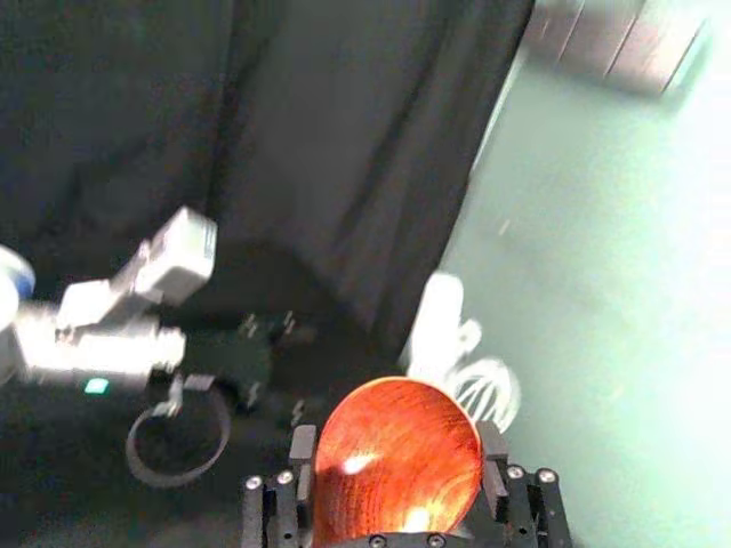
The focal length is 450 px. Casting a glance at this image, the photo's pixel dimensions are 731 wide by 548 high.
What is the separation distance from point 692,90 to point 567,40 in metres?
0.202

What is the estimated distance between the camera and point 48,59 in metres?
0.555

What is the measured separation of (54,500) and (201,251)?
0.257 m

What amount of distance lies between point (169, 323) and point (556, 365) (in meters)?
0.652

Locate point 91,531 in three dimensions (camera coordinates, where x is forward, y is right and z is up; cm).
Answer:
(34.3, -21.0, -19.8)

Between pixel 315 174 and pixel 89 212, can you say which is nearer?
pixel 89 212

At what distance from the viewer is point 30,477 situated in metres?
0.361

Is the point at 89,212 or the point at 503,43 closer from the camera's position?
the point at 89,212

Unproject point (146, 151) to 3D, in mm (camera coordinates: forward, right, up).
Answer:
(659, -321, 183)

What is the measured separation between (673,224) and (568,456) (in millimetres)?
436

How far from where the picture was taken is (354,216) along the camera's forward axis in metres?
0.917

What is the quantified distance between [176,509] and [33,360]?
0.561 ft

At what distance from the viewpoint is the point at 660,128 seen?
2.181 ft

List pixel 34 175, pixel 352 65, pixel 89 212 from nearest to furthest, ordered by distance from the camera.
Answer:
pixel 34 175
pixel 89 212
pixel 352 65

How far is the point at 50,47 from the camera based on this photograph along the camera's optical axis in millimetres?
549

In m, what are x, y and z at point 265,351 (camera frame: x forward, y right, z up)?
(0.409, -0.090, -0.069)

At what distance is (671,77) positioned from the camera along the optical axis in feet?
2.036

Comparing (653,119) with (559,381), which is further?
(559,381)

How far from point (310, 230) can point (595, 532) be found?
0.751 meters

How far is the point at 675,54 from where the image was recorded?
24.16 inches

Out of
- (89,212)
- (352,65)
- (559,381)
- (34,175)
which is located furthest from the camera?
(559,381)

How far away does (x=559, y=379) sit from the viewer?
80.8 cm

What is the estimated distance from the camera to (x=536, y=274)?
0.830 metres
